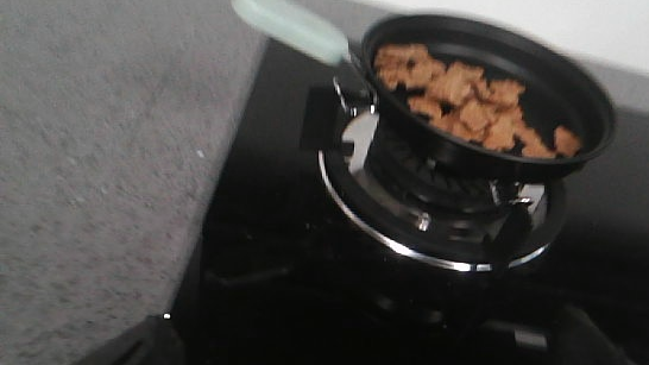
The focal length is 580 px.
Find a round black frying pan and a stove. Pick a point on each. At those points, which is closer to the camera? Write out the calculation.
Round black frying pan: pixel (564, 95), depth ≈ 40.7 cm
Stove: pixel (365, 308), depth ≈ 32.6 cm
Compare the depths: 32.6 < 40.7
Answer: stove
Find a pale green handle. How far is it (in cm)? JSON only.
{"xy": [259, 6], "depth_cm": 29.2}
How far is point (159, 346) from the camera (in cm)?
9.2
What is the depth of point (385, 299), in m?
0.335
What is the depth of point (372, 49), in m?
0.362
